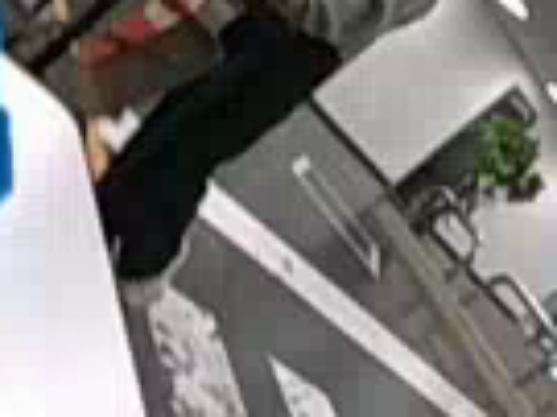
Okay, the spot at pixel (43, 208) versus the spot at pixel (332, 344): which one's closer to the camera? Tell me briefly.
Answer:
Looks like the spot at pixel (43, 208).
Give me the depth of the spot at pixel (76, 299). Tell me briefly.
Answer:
Somewhere near 2.2 feet.
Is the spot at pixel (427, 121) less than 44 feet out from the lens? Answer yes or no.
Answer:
yes
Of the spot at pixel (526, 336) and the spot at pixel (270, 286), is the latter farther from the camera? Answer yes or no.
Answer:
no
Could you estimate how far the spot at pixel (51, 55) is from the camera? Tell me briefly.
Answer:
Depth: 5.8 feet.
